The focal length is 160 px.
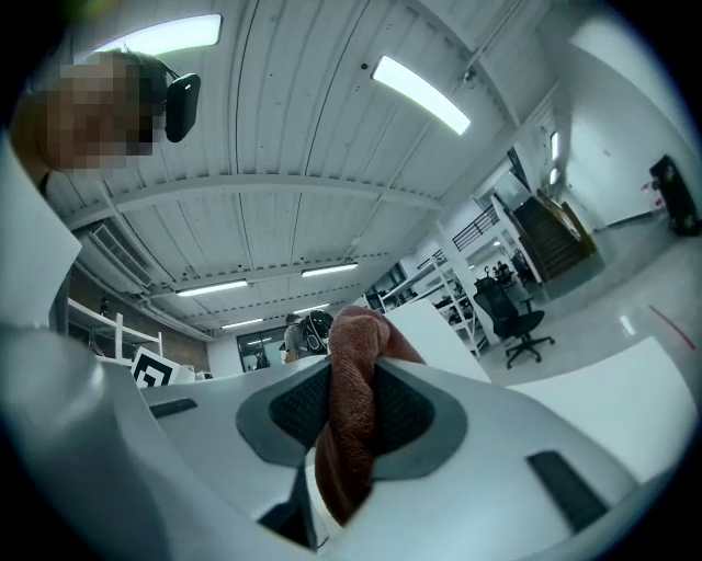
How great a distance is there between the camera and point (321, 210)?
7.690ft

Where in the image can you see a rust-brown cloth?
(349, 433)

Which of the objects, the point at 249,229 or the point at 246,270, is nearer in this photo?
the point at 249,229

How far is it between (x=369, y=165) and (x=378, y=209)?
929 millimetres

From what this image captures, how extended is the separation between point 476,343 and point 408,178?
302.2cm

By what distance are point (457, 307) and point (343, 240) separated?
7.984 feet

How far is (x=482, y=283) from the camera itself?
1935 mm

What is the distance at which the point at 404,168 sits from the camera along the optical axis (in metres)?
2.068

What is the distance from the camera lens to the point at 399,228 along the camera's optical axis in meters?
3.521

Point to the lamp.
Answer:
(421, 94)

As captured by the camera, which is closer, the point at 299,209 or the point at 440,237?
the point at 299,209

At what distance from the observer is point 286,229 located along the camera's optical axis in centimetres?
240.8

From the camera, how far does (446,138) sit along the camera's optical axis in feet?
5.625

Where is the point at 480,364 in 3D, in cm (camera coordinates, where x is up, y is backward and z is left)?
(-130.4, -190.1, -188.6)

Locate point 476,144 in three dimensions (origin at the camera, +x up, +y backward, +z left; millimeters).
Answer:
(2107, -1839, -1976)

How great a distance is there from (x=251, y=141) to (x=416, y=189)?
8.115 ft

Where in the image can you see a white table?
[631, 385]

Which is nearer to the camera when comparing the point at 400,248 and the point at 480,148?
the point at 480,148

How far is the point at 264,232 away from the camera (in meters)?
2.293

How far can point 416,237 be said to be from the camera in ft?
11.940
